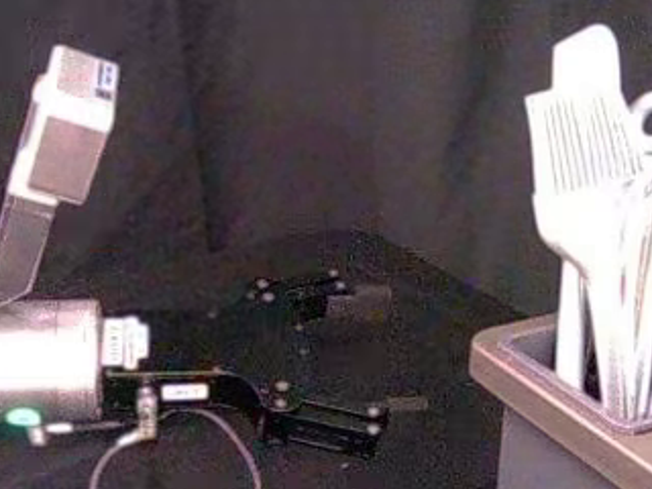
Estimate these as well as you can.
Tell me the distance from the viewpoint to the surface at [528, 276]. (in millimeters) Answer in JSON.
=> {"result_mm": 946}
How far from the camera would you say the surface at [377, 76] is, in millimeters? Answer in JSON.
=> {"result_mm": 833}
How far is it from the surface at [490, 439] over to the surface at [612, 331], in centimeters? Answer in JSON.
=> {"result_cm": 27.6}
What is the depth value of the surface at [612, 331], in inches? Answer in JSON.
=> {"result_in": 9.9}
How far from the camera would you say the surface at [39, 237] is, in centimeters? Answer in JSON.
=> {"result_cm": 28.6}
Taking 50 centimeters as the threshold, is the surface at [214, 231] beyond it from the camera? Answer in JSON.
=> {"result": true}
